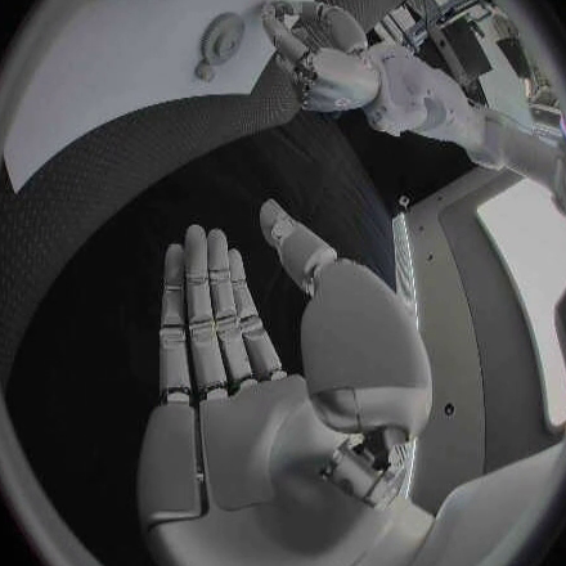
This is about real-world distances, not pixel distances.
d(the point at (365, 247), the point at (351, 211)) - 1.1 feet
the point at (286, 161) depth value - 3.7 feet
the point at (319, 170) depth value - 4.7 feet
